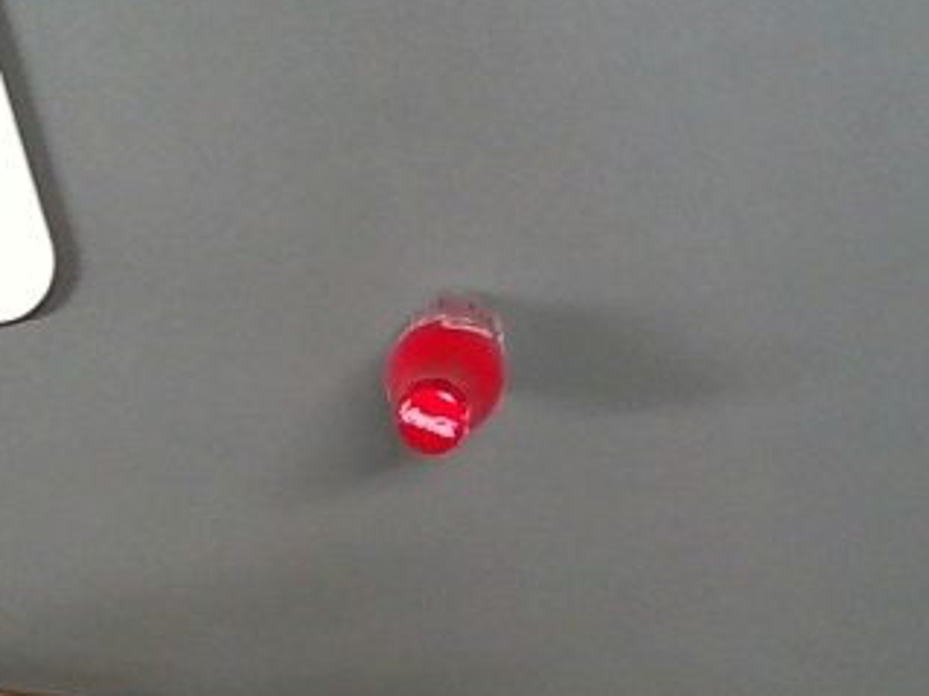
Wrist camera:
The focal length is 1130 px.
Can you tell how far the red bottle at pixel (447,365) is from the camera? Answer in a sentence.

The depth is 18.0 in.

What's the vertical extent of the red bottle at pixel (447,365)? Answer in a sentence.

Its top is 7.1 in up.

